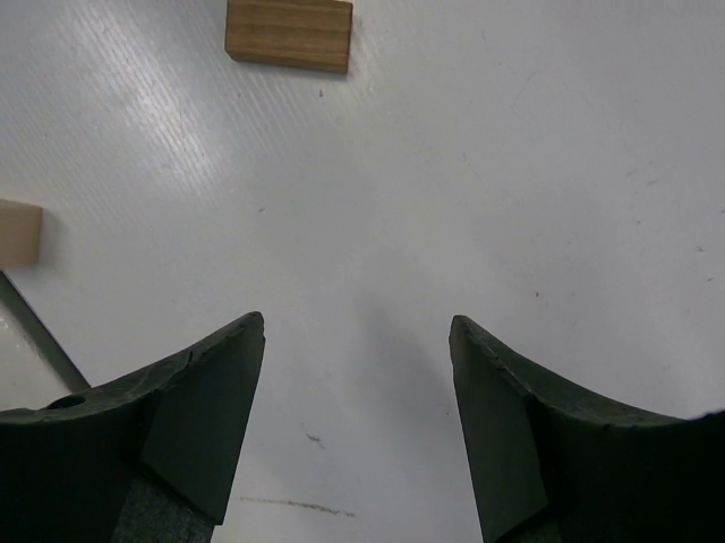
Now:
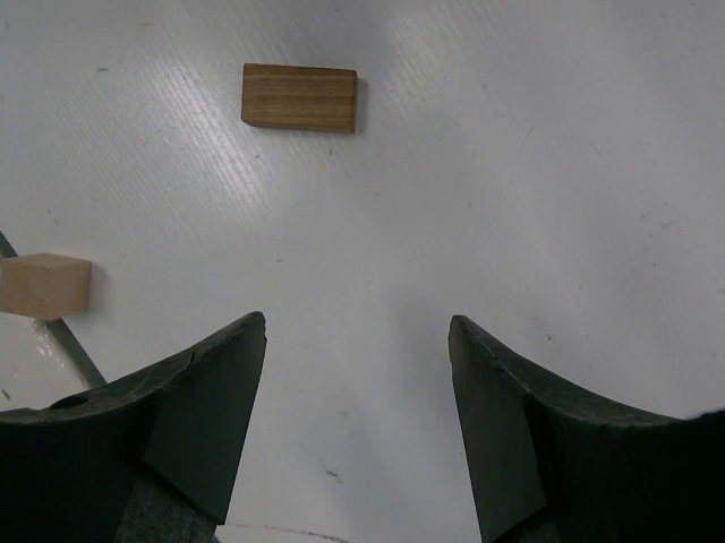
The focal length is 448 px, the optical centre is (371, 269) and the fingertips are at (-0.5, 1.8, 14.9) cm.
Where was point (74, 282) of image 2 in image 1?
[21, 230]
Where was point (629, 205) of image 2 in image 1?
[618, 162]
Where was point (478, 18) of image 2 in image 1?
out of view
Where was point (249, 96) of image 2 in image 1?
[235, 24]
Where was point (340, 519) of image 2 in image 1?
[324, 488]
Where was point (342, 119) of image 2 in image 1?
[337, 55]
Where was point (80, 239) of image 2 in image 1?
[29, 181]
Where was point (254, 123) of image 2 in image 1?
[238, 56]
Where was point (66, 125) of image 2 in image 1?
[10, 43]
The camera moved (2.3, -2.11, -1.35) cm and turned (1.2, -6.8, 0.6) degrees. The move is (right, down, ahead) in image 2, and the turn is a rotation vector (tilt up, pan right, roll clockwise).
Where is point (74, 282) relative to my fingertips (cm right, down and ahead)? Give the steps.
Match in image 1: (21, 230)
Lens distortion: small
Without the rotation = (21, 230) rotated by (-1.2, 6.8, -0.6) degrees = (100, 245)
Disparity in y = 245 - 282 = -37 px
Pixels from centre = 245 - 269 = -24 px
Depth = (focal length * move down - pixels from centre * move ahead) / disparity = (448 * (-2.11) - (-24) * (-1.35)) / (-37) = (-945.28 - 32.4) / (-37) = -977.68 / (-37) = 26.4 cm
Right of the camera: about -17.8 cm
Down from the camera: about 0.8 cm
Offset = (right, down, depth) - fingertips = (-17.8, 0.8, 26.4) - (-0.5, 1.8, 14.9) = (-17.3, -1.0, 11.5) cm
Between the fingers? no
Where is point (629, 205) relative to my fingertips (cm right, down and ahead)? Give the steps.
Match in image 1: (618, 162)
Lens distortion: small
Without the rotation = (618, 162) rotated by (-1.2, 6.8, -0.6) degrees = (690, 161)
Disparity in x = 690 - 629 = 61 px
Pixels from centre = 690 - 371 = 319 px
Depth = (focal length * move right - pixels from centre * move ahead) / disparity = (448 * 2.3 - 319 * (-1.35)) / 61 = (1030.4 - (-430.65)) / 61 = 1461.05 / 61 = 24.0 cm
Right of the camera = (x - centre x) * depth / focal length = (629 - 371) * 24.0 / 448 = 13.8 cm
Down from the camera = (y - centre y) * depth / focal length = (205 - 269) * 24.0 / 448 = -3.4 cm
Offset = (right, down, depth) - fingertips = (13.8, -3.4, 24.0) - (-0.5, 1.8, 14.9) = (14.3, -5.2, 9.1) cm
Between the fingers? no
